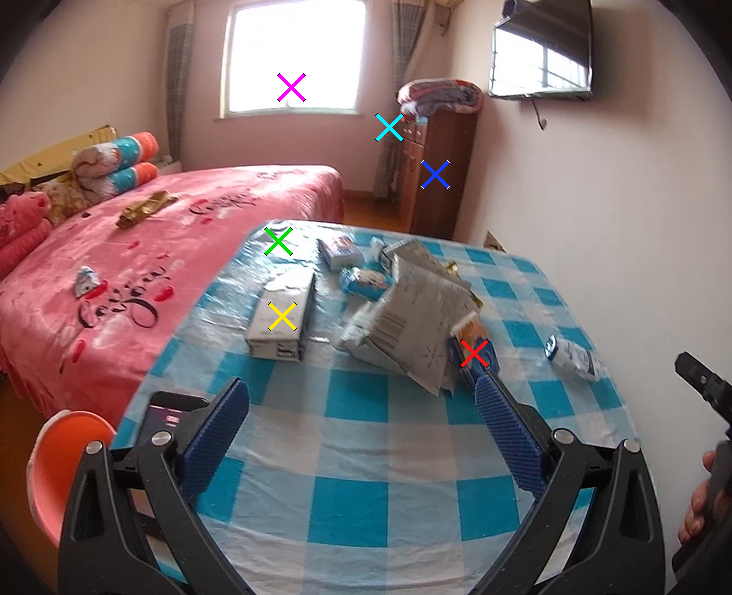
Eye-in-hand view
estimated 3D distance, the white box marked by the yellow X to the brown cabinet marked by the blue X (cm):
158
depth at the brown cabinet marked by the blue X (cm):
155
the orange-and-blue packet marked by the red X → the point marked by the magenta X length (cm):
296
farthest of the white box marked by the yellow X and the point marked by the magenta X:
point marked by the magenta X
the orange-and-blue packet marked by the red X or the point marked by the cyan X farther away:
point marked by the cyan X
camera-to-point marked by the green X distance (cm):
47
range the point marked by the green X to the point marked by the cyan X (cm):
233
